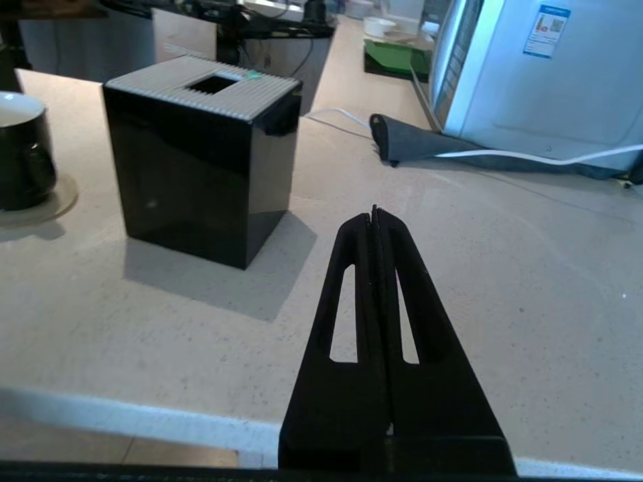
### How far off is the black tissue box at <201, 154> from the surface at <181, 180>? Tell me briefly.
Close to 0.035 m.

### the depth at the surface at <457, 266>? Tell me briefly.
Depth: 0.471 m.

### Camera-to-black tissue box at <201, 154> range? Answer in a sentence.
The camera is 0.357 m from the black tissue box at <201, 154>.

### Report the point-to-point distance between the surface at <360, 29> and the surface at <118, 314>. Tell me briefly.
Around 1.316 m.

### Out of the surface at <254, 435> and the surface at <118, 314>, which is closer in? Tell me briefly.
Pretty sure it's the surface at <254, 435>.

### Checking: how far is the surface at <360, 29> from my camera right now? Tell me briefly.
The surface at <360, 29> sits about 1.397 m away.

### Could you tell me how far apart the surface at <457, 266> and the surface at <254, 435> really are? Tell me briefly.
approx 0.280 m

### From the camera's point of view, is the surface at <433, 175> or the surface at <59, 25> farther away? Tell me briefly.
The surface at <59, 25> is further away.

